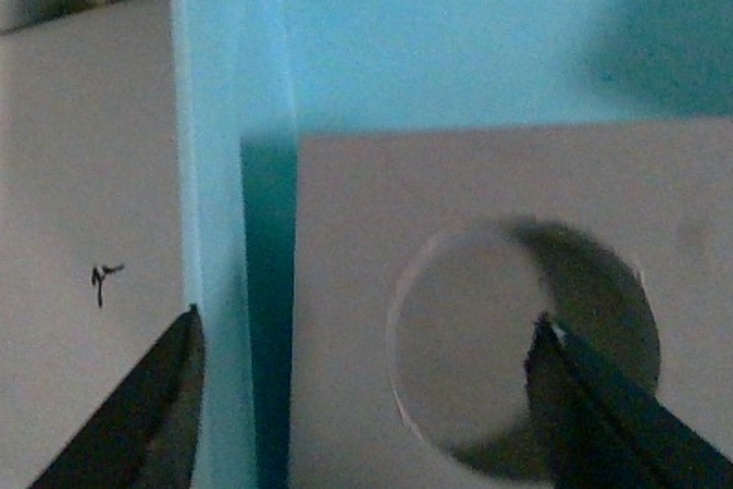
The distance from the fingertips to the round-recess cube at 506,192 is 0.063 metres.
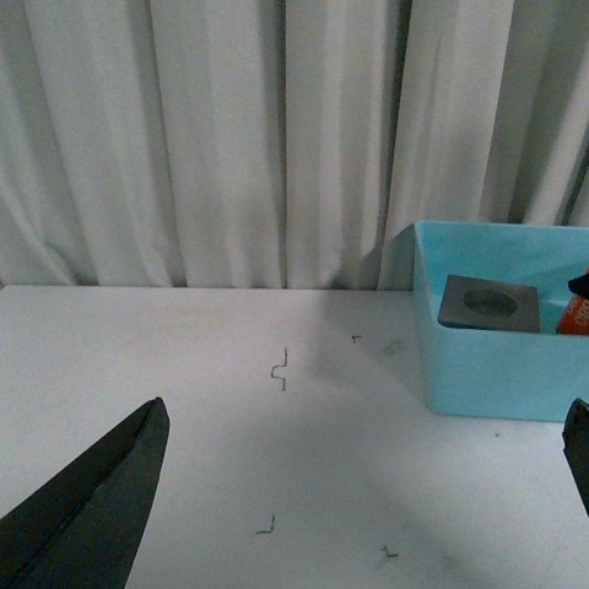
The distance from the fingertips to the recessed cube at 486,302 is 0.415 metres.
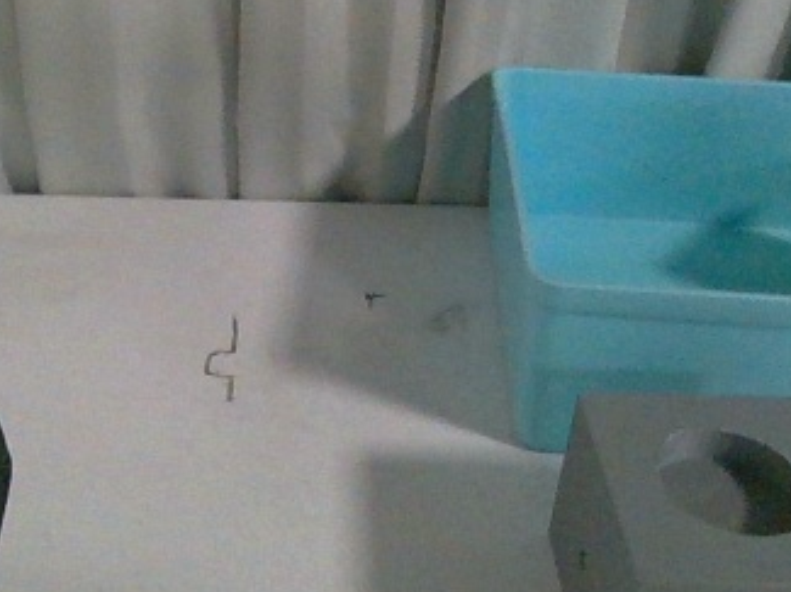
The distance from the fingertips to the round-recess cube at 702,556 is 0.255 metres.
